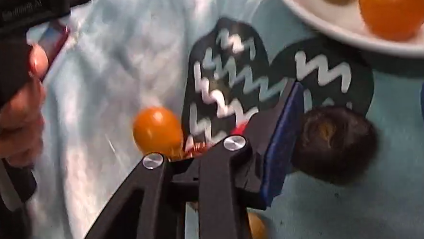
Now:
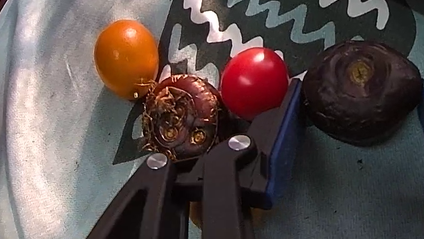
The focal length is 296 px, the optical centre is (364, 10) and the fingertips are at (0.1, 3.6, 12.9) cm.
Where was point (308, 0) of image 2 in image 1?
[288, 74]
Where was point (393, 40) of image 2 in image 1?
[354, 101]
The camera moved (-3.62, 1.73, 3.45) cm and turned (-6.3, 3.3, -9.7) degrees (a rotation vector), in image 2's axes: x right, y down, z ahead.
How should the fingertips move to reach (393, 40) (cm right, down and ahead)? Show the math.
Same point in image 1: (354, 101)
Lens distortion: small
With the camera's turn undone = (354, 101) rotated by (6.3, -3.3, 9.7) degrees = (325, 63)
Parallax in x = 325 - 393 = -68 px
Pixels from centre = 325 - 364 = -39 px
Depth = (focal length * move right - pixels from centre * move ahead) / parallax = (296 * (-3.62) - (-39) * 3.45) / (-68) = (-1071.52 - (-134.55)) / (-68) = -936.97 / (-68) = 13.8 cm
Right of the camera = (x - centre x) * depth / focal length = (393 - 364) * 13.8 / 296 = 1.4 cm
Down from the camera = (y - centre y) * depth / focal length = (40 - 10) * 13.8 / 296 = 1.4 cm
From the fingertips = (right, down, depth) - fingertips = (1.4, 1.4, 13.8) - (0.1, 3.6, 12.9) = (1.3, -2.2, 0.9) cm
Between the fingers? no
